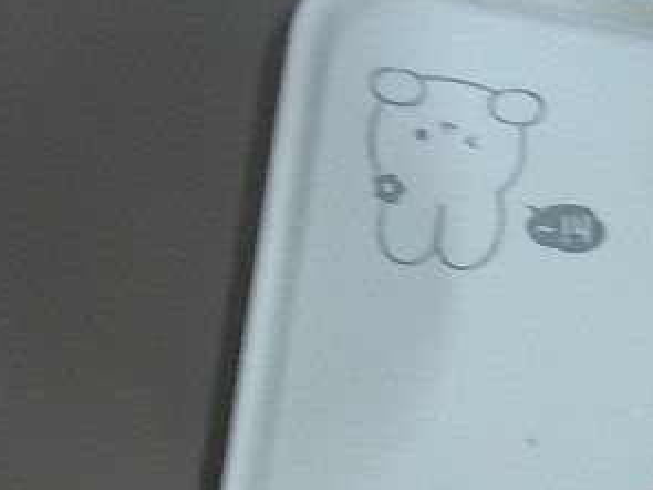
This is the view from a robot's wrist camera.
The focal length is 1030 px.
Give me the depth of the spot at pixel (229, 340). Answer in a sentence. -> By my estimate, the spot at pixel (229, 340) is 326 mm from the camera.
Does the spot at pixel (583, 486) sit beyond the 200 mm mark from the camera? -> yep
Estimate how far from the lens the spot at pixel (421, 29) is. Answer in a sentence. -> Seen from the camera, the spot at pixel (421, 29) lies at a depth of 342 mm.
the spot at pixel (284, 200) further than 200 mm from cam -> yep
